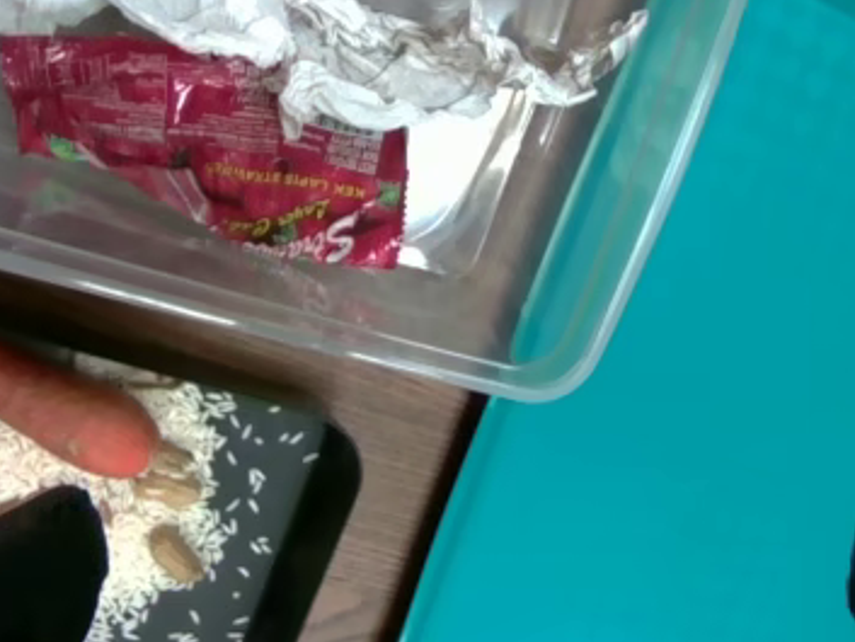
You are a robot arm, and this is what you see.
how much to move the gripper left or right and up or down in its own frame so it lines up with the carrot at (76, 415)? 13.8 cm left and 9.6 cm down
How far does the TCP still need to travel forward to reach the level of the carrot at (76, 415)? 14.5 cm
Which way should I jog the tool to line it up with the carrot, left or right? left
